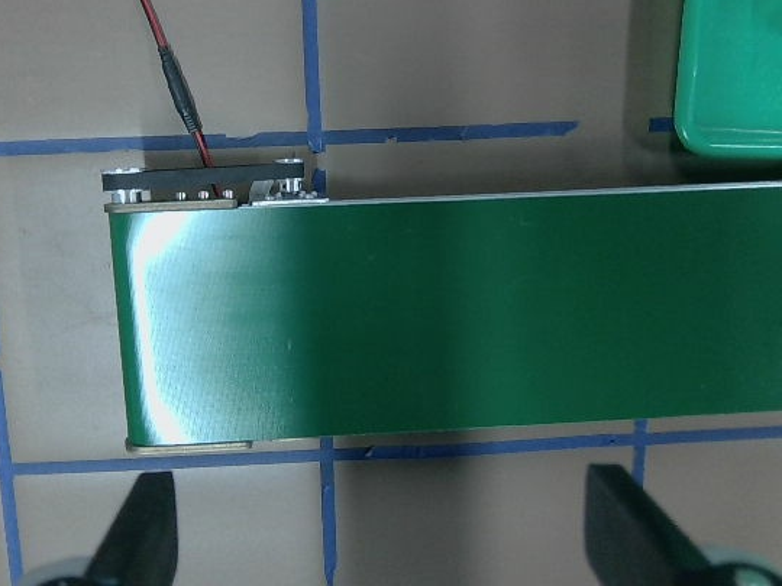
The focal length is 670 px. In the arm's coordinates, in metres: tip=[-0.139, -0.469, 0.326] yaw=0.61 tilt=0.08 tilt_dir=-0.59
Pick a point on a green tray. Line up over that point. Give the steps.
Green tray: at (729, 90)
Where the gripper would land: (330, 258)
Error right in the image ~ 0.286 m
Error up in the image ~ 0.103 m
Image right, in the arm's axes = (cos(yaw), sin(yaw)) = (cos(0.61), sin(0.61)) = (0.820, 0.573)
Image up, in the arm's axes = (-sin(yaw), cos(yaw)) = (-0.573, 0.820)
Move = error right * image right + error up * image up = 0.286 * (0.820, 0.573) + 0.103 * (-0.573, 0.820) = (0.176, 0.248) m
Target = tip + move = (-0.139, -0.469) + (0.176, 0.248) = (0.037, -0.221) m
Distance to move = sqrt(0.176**2 + 0.248**2) = 0.304 m
Lined up already (within 0.02 m)? 0.304 >= 0.02, so no
